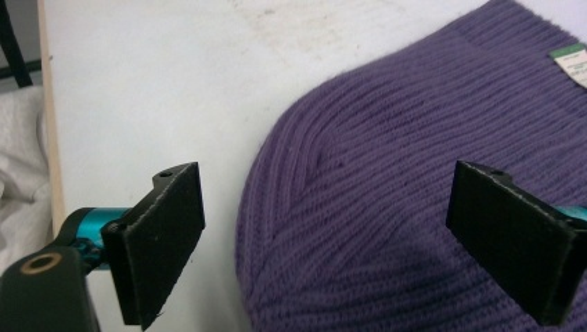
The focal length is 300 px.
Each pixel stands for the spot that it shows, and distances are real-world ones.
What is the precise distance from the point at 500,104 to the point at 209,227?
0.156 m

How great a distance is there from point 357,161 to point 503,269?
0.076 metres

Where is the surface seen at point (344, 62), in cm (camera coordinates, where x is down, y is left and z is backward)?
(-7.0, -3.4, -20.5)

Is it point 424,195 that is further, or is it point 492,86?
point 492,86

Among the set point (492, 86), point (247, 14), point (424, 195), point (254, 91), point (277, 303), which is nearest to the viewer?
point (277, 303)

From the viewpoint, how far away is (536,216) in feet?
0.217

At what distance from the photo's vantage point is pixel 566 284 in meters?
0.061

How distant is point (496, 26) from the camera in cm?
19.0

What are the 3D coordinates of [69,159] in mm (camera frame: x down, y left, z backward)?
(-3, 117, -156)

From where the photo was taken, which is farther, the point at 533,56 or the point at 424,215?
the point at 533,56

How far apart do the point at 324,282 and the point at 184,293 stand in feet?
0.182

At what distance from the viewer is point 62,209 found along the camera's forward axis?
0.139 metres

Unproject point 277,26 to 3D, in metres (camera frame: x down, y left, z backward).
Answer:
(-0.108, 0.013, -0.233)

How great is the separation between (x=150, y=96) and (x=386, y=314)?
174mm

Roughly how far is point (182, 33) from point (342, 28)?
0.123 meters

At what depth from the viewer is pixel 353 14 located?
9.75 inches

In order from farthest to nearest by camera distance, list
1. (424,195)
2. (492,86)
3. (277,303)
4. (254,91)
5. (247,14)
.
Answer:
(247,14)
(254,91)
(492,86)
(424,195)
(277,303)

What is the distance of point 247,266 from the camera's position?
120 millimetres

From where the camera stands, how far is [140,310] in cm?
6.4

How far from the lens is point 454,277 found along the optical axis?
0.376 ft

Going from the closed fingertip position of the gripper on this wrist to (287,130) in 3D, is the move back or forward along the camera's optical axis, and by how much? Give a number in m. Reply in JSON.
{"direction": "forward", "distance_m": 0.042}

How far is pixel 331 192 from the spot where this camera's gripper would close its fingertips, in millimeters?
24

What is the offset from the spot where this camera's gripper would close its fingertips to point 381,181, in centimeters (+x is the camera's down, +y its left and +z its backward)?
(0.1, -3.1, -2.5)

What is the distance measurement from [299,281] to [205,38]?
18.9 cm

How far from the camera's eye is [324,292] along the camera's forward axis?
0.371 ft

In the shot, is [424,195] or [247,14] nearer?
[424,195]

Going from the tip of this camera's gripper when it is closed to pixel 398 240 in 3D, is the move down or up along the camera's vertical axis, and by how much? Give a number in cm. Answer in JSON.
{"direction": "down", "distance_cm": 2.4}
